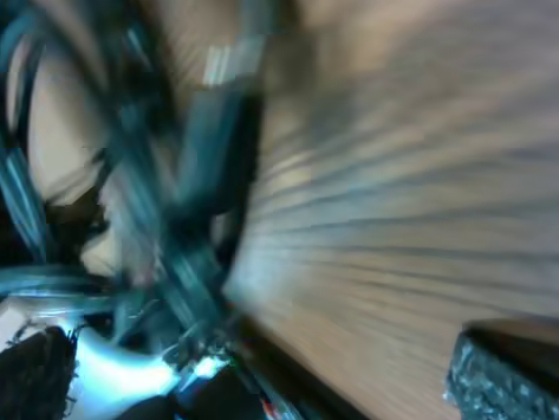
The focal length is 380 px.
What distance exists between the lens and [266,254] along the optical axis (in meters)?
0.200

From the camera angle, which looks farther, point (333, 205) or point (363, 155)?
point (333, 205)

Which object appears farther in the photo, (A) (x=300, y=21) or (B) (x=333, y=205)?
(B) (x=333, y=205)

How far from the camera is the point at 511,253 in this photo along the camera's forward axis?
7.2 centimetres

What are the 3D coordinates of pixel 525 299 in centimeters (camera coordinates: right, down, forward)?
(4.8, 1.8, 7.6)

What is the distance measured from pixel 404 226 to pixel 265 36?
5.8cm

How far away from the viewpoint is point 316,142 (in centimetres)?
10.4

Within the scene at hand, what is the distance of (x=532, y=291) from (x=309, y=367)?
0.714ft

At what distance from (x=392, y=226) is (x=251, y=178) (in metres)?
0.073

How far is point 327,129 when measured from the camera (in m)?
0.096

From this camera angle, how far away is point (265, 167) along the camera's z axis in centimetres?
13.9

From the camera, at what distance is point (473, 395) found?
0.087 meters

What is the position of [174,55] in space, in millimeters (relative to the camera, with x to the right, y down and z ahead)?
(-41, -60, 148)

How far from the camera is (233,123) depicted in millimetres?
127

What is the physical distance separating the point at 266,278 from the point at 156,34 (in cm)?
14.0

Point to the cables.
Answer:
[141, 181]

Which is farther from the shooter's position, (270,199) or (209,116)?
(270,199)

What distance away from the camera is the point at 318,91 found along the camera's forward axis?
91mm
